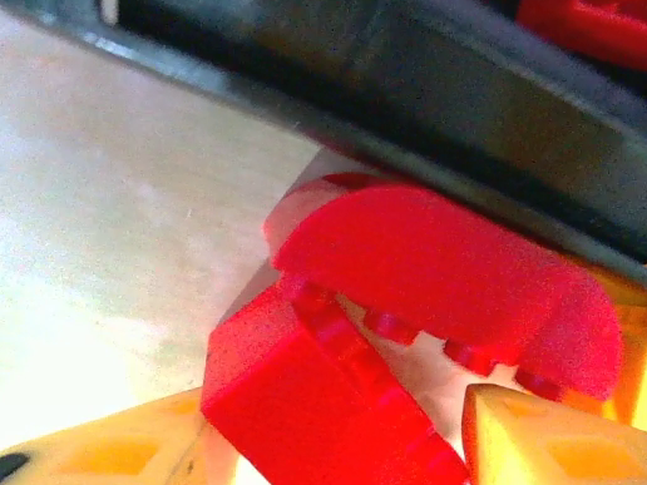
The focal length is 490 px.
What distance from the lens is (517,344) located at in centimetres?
7.8

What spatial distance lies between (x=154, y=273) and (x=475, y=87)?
2.72 inches

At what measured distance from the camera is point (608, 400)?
89 mm

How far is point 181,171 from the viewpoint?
0.313 feet

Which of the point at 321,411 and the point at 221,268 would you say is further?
the point at 221,268

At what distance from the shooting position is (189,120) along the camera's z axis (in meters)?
0.094

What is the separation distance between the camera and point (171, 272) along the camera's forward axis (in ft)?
0.323

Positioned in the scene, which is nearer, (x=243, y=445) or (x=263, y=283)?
(x=243, y=445)

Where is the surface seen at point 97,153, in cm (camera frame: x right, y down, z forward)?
(-4.2, -1.7, 9.2)

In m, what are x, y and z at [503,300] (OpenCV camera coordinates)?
(0.028, 0.009, 0.076)

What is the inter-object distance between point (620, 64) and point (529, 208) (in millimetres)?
44

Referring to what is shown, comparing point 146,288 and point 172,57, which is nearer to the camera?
point 172,57

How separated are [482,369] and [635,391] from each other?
0.030 metres

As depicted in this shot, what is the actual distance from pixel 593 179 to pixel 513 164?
1.2 cm

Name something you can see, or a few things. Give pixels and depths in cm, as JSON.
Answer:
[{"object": "bin wall", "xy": [447, 88], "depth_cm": 6.1}, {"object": "tilted red lego", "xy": [322, 426], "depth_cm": 7.7}, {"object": "rounded red lego", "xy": [447, 276], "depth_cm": 7.4}]

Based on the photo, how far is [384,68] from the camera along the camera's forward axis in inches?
2.38

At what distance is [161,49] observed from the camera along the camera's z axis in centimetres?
6.0

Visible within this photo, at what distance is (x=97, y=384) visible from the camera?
10.0 cm
